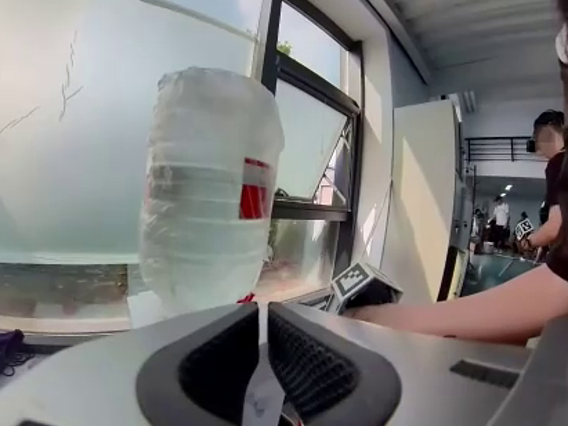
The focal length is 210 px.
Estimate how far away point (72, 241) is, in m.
0.647
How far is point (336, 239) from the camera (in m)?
1.610
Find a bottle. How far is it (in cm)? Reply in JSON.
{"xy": [212, 190], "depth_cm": 30.8}
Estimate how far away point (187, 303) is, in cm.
30.8
